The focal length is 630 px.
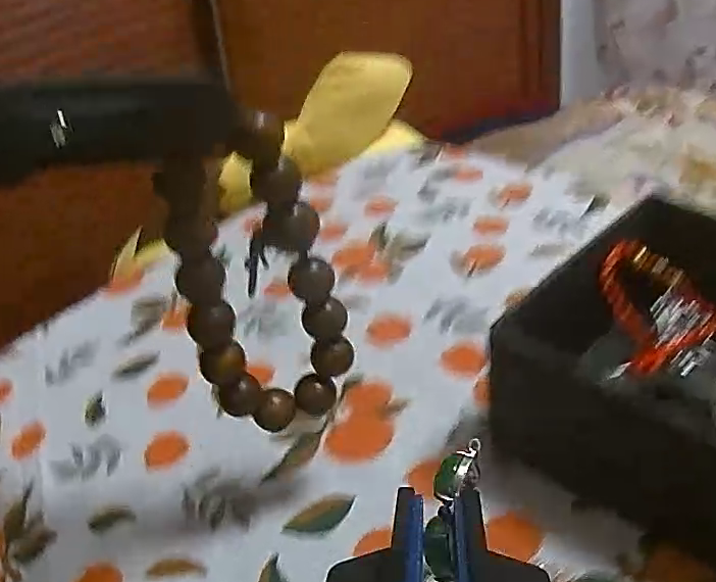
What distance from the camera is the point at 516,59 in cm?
124.3

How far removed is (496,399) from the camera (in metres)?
0.208

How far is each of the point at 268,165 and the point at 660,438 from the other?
0.128 meters

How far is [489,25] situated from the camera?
3.787 feet

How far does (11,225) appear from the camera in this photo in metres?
0.747

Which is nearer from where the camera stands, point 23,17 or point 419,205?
point 419,205

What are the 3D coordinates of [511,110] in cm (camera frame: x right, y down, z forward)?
(31.2, -38.3, 125.6)

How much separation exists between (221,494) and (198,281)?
109 mm

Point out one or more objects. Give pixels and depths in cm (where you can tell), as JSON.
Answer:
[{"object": "bracelet", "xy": [258, 280]}, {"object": "box", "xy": [656, 464], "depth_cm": 16.4}]

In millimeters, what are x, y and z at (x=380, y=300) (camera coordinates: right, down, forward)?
(12, 5, 318)

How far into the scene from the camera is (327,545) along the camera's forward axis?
20.3 centimetres

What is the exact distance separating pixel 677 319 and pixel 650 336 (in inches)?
0.95

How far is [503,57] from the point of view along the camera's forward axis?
121.0cm

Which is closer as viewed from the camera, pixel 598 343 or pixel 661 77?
pixel 598 343

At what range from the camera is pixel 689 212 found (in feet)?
0.806

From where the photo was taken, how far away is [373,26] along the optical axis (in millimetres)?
978

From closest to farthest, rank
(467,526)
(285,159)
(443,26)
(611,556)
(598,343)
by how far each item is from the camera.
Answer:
(467,526) < (285,159) < (611,556) < (598,343) < (443,26)

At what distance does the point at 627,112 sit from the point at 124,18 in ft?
3.120
